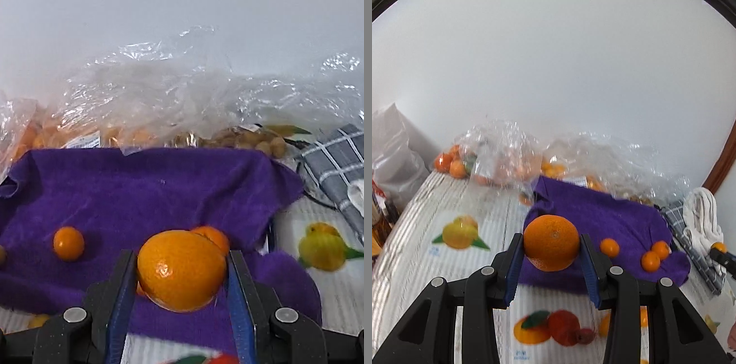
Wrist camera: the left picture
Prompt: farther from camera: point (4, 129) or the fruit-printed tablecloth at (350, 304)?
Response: The more distant is point (4, 129).

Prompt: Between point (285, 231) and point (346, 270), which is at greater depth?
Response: Point (285, 231), it's more distant.

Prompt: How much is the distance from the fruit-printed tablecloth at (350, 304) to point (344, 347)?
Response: Roughly 19.0 centimeters.

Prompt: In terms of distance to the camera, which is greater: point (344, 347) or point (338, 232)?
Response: My answer is point (338, 232).

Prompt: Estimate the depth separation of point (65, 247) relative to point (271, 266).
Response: The gap is 4.4 centimeters.

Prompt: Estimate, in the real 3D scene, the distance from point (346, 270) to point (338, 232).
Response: They're about 4.8 centimeters apart.

